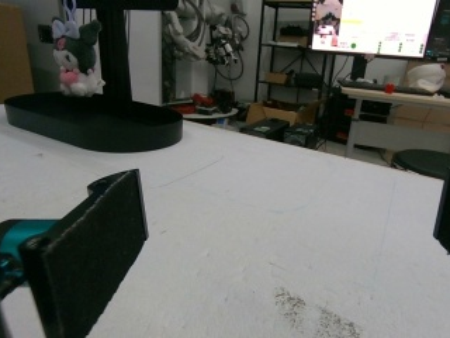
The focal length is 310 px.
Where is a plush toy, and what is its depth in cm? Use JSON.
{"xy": [73, 52], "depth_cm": 48.1}
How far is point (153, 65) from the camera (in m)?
2.62
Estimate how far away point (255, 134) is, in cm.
167.1
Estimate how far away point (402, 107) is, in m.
2.31
